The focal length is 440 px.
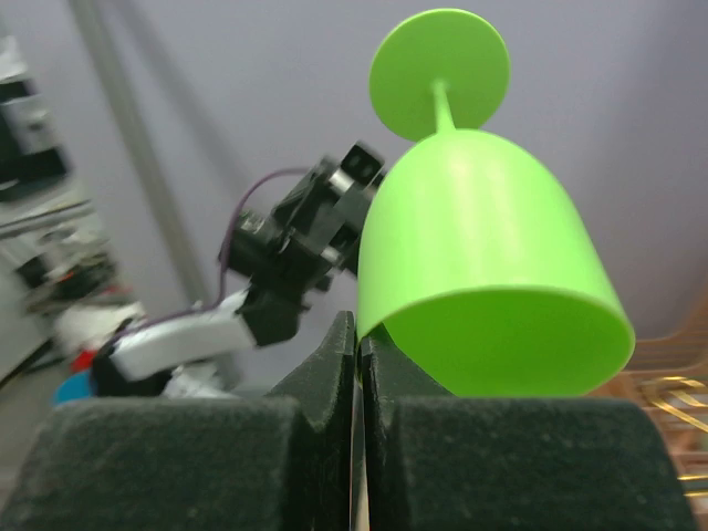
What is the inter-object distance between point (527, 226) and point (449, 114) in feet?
0.376

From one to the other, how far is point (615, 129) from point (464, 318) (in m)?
0.654

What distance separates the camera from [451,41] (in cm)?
20.8

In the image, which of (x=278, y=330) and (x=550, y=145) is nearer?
(x=278, y=330)

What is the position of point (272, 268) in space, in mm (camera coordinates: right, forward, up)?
(-99, 484, 3)

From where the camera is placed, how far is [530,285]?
0.328 feet

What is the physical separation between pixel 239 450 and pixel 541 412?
2.3cm

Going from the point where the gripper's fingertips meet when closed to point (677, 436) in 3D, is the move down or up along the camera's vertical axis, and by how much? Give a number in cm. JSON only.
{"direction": "down", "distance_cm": 23.0}

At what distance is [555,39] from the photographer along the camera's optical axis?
2.000 ft

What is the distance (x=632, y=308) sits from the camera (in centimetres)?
80.9

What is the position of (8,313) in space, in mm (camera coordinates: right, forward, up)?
(-1989, 2415, -238)

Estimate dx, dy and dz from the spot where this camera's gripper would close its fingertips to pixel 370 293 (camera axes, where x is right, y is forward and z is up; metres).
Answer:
(0.004, -0.026, 0.009)

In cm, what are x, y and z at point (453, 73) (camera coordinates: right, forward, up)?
(4.6, 21.9, 10.0)

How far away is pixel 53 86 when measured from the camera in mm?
710

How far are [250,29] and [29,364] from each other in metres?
2.532

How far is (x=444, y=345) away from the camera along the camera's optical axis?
160 millimetres

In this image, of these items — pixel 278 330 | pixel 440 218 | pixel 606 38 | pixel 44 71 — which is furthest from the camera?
pixel 44 71

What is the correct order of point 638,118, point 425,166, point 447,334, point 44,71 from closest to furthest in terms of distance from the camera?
point 425,166
point 447,334
point 638,118
point 44,71

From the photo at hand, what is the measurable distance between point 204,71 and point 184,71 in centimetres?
3.3

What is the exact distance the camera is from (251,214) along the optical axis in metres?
0.475

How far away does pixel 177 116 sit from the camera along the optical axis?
728mm

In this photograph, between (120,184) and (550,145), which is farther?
(120,184)

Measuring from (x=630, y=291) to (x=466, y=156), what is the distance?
0.807m

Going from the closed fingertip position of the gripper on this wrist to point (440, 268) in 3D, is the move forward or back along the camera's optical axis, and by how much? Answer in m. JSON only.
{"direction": "back", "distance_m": 0.042}

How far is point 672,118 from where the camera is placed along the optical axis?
642 millimetres

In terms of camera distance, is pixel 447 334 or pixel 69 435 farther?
pixel 447 334

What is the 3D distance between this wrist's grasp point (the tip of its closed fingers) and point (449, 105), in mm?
139
